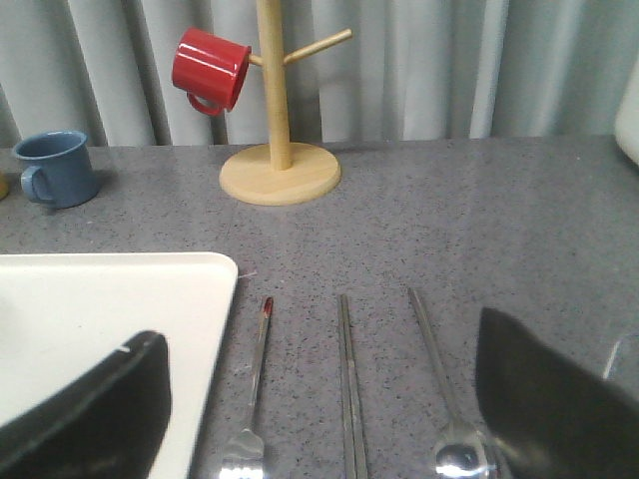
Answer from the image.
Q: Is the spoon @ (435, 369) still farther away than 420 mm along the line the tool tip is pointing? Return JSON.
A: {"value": false}
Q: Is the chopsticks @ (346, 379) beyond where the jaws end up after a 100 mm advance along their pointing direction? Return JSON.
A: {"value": true}
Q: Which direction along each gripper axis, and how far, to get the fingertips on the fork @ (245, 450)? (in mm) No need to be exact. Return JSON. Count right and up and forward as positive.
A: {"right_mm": -48, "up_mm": -166, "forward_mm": 140}
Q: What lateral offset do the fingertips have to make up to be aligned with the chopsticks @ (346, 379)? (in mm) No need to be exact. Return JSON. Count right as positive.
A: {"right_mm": 17}
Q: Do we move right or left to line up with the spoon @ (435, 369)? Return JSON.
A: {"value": "right"}
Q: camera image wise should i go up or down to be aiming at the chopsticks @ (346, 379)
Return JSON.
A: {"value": "down"}
